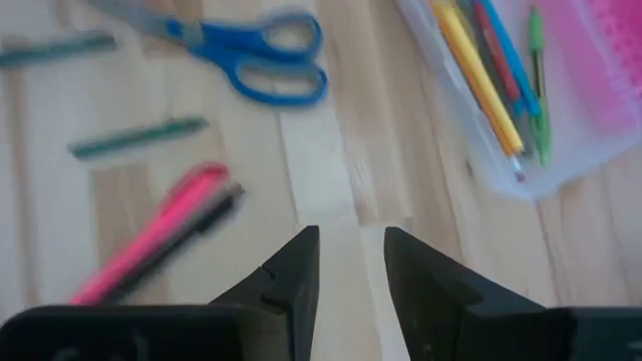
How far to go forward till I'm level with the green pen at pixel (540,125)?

Estimated 0.172 meters.

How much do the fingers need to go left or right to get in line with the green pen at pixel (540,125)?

My estimate is 0.169 meters right.

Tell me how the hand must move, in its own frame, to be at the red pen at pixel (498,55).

Looks like 0.134 meters right, 0.059 meters up and 0.190 meters forward.

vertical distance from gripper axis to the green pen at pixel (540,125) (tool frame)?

Moving 0.005 meters up aligns it.

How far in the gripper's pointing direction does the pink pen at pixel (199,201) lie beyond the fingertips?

Looks like 0.111 meters.

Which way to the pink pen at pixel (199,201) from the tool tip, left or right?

From what I can see, left.

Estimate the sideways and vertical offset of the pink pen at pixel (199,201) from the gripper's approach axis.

The in-plane displacement from the gripper axis to the pink pen at pixel (199,201) amounts to 0.096 meters left and 0.036 meters down.

